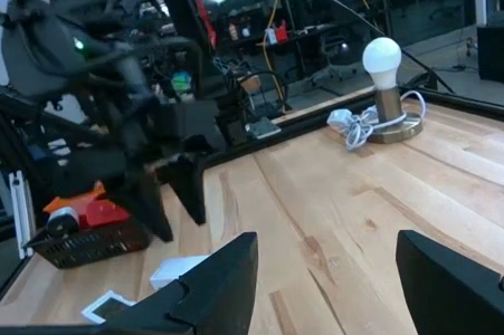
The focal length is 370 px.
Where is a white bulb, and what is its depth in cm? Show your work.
Pixel: (383, 53)
Endpoints: (381, 37), (381, 89)
Span in pixels = 89 − 37 = 52 px
Real span ≈ 8.2 cm
Depth = focal length × real span ÷ span in pixels = 370 × 8.2 ÷ 52 = 58.3 cm
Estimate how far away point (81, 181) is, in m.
0.30
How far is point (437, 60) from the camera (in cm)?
417.1
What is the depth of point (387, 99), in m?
0.59
